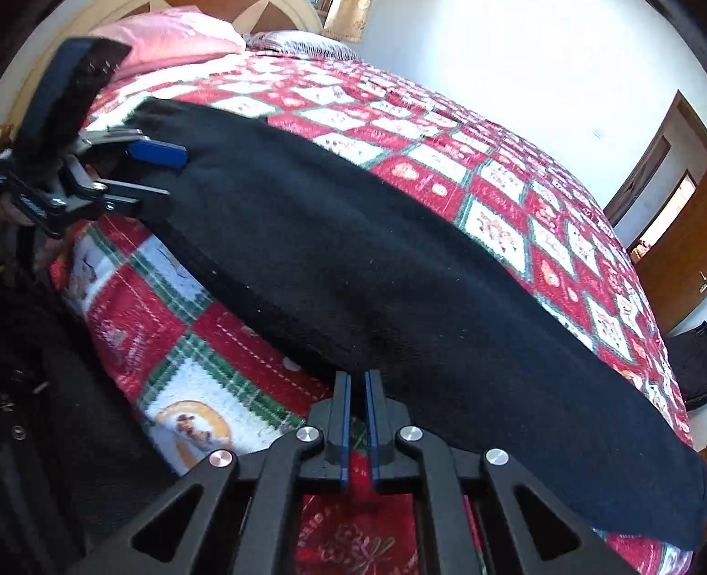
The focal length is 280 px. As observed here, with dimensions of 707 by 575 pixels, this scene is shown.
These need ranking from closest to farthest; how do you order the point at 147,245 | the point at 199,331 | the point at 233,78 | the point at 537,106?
the point at 199,331 → the point at 147,245 → the point at 233,78 → the point at 537,106

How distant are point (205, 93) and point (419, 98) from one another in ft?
2.16

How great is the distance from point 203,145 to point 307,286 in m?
0.19

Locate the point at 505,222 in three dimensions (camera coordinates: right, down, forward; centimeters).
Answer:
(18.1, -8.0, 29.5)

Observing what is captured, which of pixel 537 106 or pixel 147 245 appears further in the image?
pixel 537 106

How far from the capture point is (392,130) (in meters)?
0.40

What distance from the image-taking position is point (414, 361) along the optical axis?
13.0 centimetres

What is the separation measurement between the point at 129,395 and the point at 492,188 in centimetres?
45.4

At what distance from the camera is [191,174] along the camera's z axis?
19.7 cm

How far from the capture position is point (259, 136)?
0.23 metres

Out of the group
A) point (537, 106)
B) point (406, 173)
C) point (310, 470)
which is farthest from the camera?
point (537, 106)

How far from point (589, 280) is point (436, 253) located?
310mm

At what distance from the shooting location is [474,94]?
171.6cm

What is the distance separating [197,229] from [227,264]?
41mm

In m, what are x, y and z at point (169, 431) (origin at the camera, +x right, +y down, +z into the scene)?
(-0.091, 0.069, 0.103)

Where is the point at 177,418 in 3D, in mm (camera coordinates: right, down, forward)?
(-88, 63, 108)

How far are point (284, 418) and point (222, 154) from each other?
222mm

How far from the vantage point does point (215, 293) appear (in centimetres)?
15.3

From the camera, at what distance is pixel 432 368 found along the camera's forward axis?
127 mm

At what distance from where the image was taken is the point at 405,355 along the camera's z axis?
0.432ft

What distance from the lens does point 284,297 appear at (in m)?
0.15

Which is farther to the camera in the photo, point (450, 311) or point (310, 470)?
point (450, 311)

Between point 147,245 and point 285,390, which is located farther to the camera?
point 147,245
